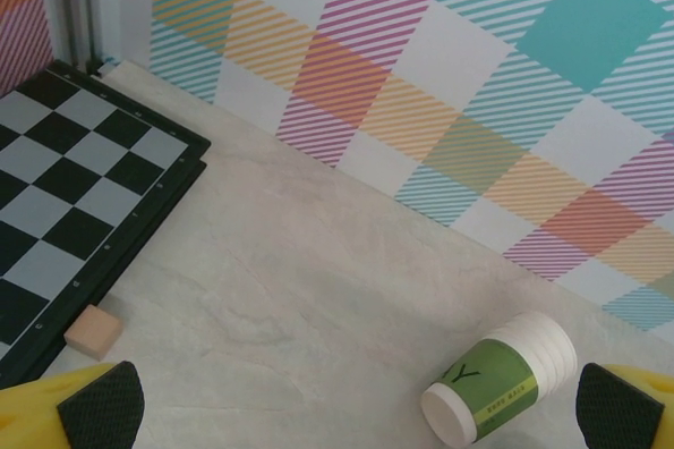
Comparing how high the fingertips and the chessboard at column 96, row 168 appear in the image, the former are lower.
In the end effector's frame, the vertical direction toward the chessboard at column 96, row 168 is down.
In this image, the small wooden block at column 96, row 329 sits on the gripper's left.
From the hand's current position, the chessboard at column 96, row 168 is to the left.
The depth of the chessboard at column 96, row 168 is 0.416 meters.
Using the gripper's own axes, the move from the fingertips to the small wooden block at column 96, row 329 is 0.209 meters left, 0.163 meters down and 0.214 meters forward.
